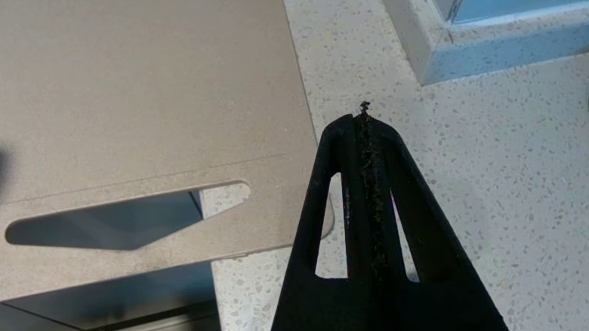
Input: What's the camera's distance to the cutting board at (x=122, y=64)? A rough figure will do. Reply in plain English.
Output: From the viewpoint of this photo, the cutting board at (x=122, y=64) is 34 centimetres away.
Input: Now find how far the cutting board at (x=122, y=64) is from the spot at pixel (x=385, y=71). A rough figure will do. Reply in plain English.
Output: Between the spot at pixel (x=385, y=71) and the cutting board at (x=122, y=64), the distance is 19 centimetres.
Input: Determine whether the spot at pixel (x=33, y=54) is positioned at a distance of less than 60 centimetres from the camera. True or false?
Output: true
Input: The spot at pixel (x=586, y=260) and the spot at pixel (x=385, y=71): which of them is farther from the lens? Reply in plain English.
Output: Depth comparison of the spot at pixel (x=586, y=260) and the spot at pixel (x=385, y=71): the farther is the spot at pixel (x=385, y=71).
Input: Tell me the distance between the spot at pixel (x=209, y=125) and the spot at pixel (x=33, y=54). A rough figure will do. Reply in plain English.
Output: The spot at pixel (x=209, y=125) and the spot at pixel (x=33, y=54) are 14 centimetres apart.
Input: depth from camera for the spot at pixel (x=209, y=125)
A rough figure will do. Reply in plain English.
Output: The range from the camera to the spot at pixel (x=209, y=125) is 32 centimetres.
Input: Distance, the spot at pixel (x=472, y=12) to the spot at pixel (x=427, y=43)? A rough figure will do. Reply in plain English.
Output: The straight-line distance between the spot at pixel (x=472, y=12) and the spot at pixel (x=427, y=43) is 4 centimetres.
